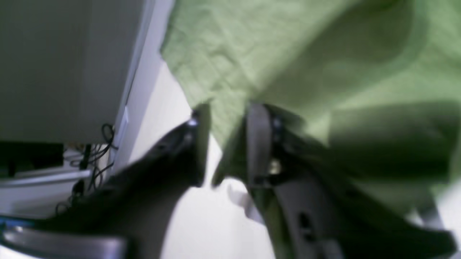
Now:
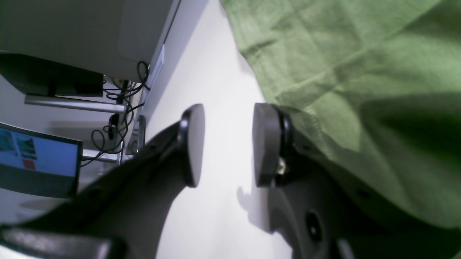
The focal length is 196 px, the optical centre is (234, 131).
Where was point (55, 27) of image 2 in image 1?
[13, 109]
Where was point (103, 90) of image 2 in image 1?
[64, 159]
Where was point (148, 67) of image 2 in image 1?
[113, 127]
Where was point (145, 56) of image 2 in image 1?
[109, 119]
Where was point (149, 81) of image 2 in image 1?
[116, 140]
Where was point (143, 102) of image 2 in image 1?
[112, 162]
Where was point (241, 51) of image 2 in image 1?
[193, 106]
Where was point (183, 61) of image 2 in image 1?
[147, 118]
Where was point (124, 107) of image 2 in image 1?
[89, 171]
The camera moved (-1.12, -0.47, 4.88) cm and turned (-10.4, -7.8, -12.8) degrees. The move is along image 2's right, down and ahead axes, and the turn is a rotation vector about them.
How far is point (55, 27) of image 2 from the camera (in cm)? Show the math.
In image 1: (13, 109)
Lens distortion: too large to triangulate
Depth by eye ≈ 45.9 cm
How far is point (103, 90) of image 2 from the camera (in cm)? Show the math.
In image 1: (64, 159)
Lens distortion: small
Without the rotation = (64, 159) rotated by (10.4, 7.8, 12.8) degrees = (107, 90)
Shift in x = 107 - 103 = 4 px, too small to triangulate
Depth by eye ≈ 102.8 cm
